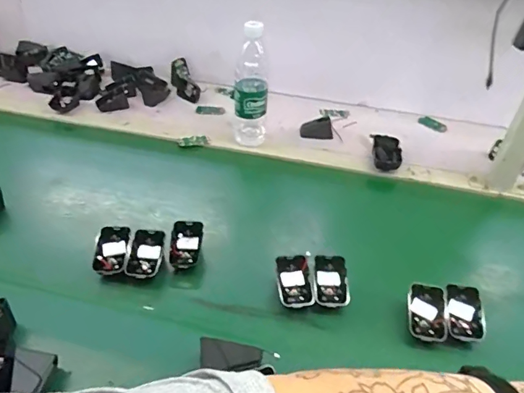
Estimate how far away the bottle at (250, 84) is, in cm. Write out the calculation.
Opposite edges: (250, 20), (250, 147)
Physical size ≈ 23.9 cm
Size in the image = 147 - 20 = 127 px
Focal length ≈ 420 px
Distance = focal length * physical size / size in the image = 420 * 23.9 / 127 = 79.0 cm
